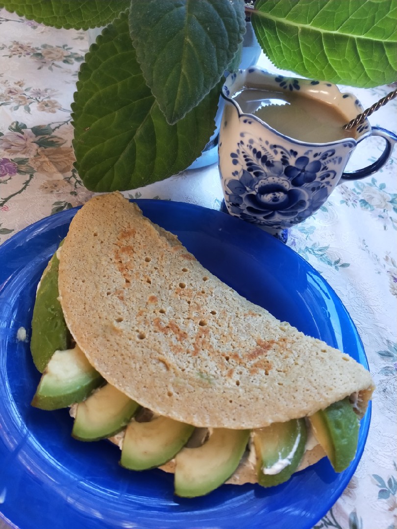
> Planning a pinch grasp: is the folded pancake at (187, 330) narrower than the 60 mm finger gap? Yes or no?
no
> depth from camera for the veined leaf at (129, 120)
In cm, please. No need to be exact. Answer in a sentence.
From the viewpoint of this photo, the veined leaf at (129, 120) is 37 cm away.
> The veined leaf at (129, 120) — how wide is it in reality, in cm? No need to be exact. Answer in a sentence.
From the image, the width of the veined leaf at (129, 120) is estimated at 10 cm.
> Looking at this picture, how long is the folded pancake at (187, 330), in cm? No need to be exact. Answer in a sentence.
The object referred to as the folded pancake at (187, 330) is roughly 20 cm long.
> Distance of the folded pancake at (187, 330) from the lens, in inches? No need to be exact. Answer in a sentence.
The camera is separated from the folded pancake at (187, 330) by 13 in.
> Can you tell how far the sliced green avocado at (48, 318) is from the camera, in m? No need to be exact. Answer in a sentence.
The depth of the sliced green avocado at (48, 318) is 0.34 m.
